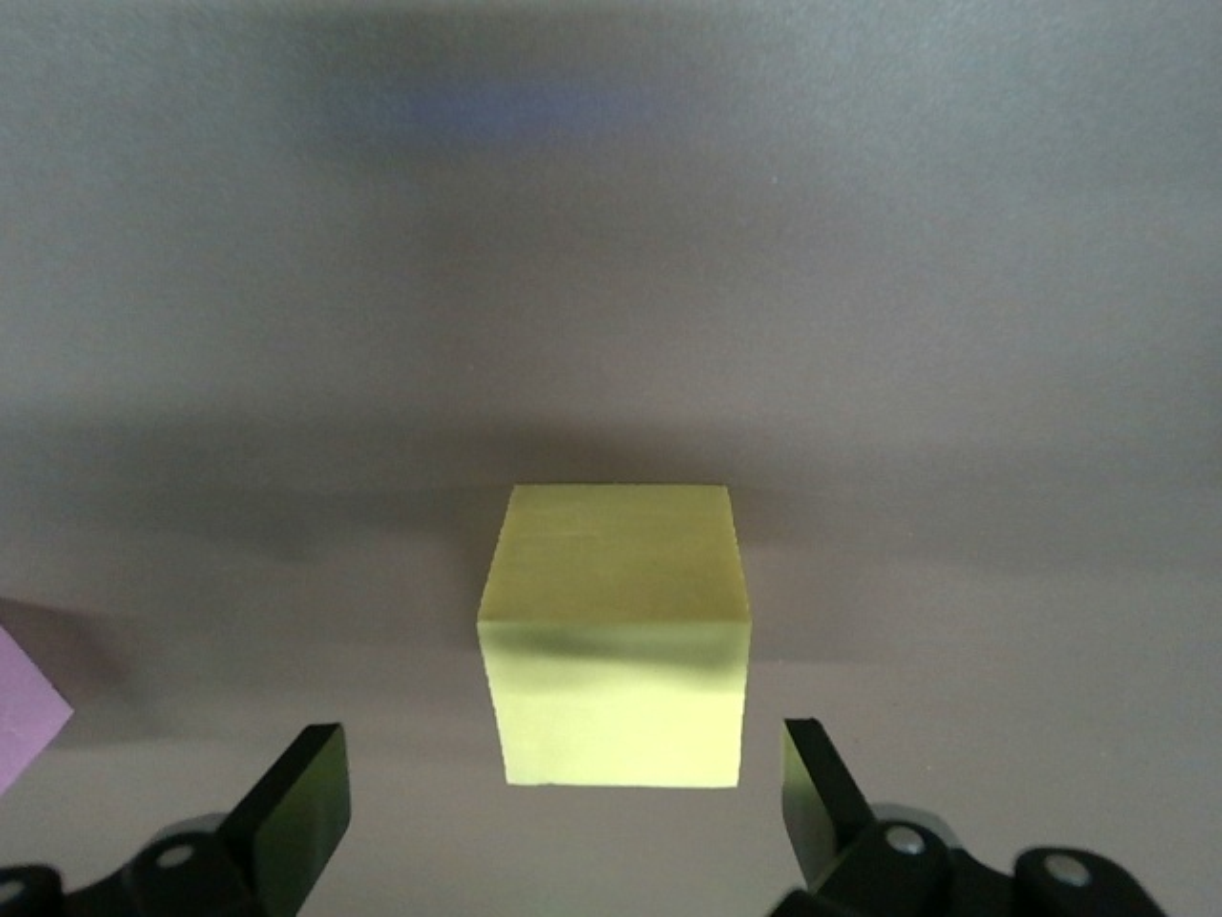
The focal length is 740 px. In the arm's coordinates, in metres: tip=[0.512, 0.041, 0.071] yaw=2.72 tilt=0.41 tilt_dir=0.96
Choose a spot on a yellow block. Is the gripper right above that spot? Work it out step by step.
Yellow block: pixel (615, 631)
Where the gripper would land: (574, 681)
Error right in the image ≈ 0.011 m
Error up in the image ≈ 0.016 m
Image right, in the arm's axes = (cos(yaw), sin(yaw)) = (cos(2.72), sin(2.72)) = (-0.912, 0.409)
Image up, in the arm's axes = (-sin(yaw), cos(yaw)) = (-0.409, -0.912)
Move = error right × image right + error up × image up = 0.011 × (-0.912, 0.409) + 0.016 × (-0.409, -0.912) = (-0.017, -0.010) m
New position = tip + move = (0.512, 0.041) + (-0.017, -0.010) = (0.495, 0.031) m
Distance to move = √((-0.017)² + (-0.010)²) = 0.01972 m
Lined up (within 0.02 m)? 0.01972 < 0.02, so yes
